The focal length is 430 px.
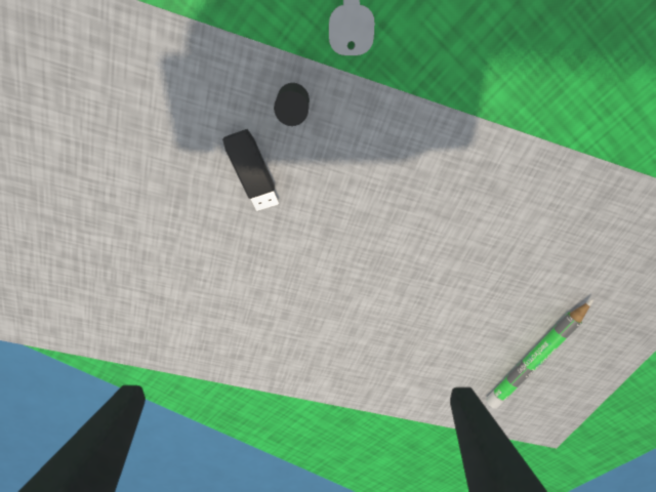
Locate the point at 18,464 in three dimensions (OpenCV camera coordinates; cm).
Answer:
(-105.4, 74.7, 145.6)

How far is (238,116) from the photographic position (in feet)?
0.75

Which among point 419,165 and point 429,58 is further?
point 419,165

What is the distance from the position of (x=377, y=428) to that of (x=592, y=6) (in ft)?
1.11

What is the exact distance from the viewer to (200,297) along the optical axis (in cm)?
29.6

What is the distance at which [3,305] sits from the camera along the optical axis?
0.30 metres

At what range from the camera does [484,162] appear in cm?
24.6

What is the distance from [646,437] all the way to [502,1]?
0.41 metres

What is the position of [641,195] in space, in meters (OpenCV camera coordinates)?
(0.190, -0.031, 0.259)

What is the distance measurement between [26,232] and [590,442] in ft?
1.60

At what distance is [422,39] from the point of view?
0.21m

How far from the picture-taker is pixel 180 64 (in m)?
0.21

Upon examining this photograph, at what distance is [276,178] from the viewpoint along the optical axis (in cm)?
25.0

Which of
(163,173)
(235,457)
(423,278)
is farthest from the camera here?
(235,457)

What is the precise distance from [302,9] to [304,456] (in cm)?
36.7

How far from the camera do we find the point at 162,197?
255 millimetres

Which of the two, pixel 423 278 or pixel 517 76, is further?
pixel 423 278
